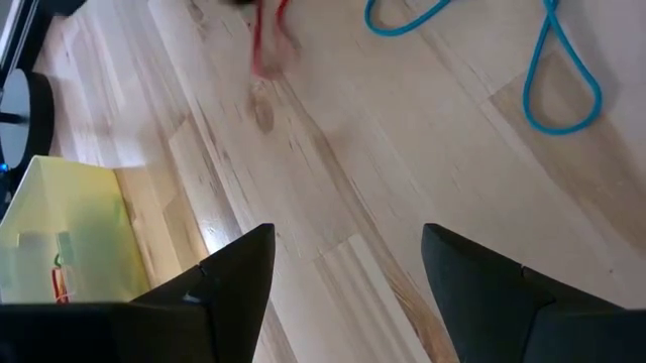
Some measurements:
Which horizontal and vertical shift centers the end effector on the yellow bin located at (71, 258) (mm)?
=> left 233; down 102
How much reach is still needed along the approach axis to get level with the yellow bin located at (71, 258) (mm)? Digits only.
=> 146
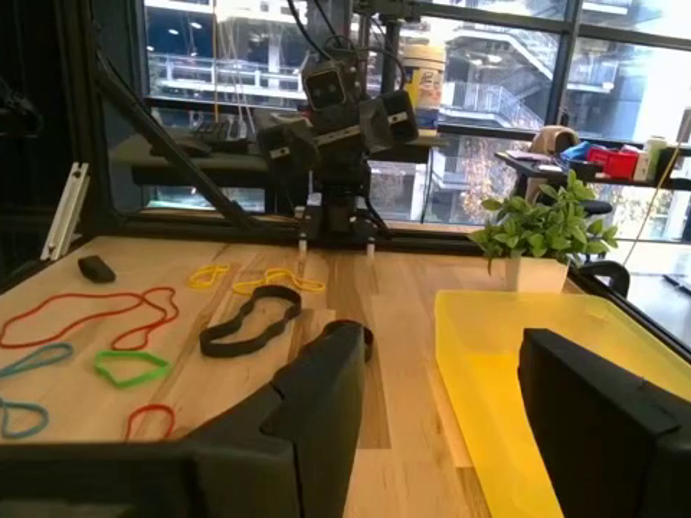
How much reach is still needed along the approach axis to get level with the yellow bin located at (482, 317) (mm)? Digits only.
=> 325
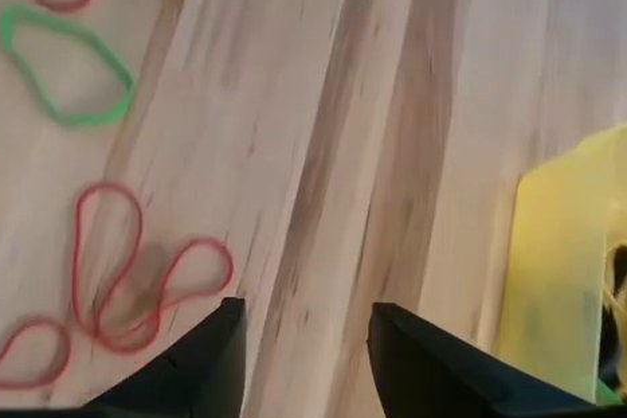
How much reach is still needed along the approach axis to get level with the yellow bin located at (607, 195) (mm)? Digits only.
=> 120
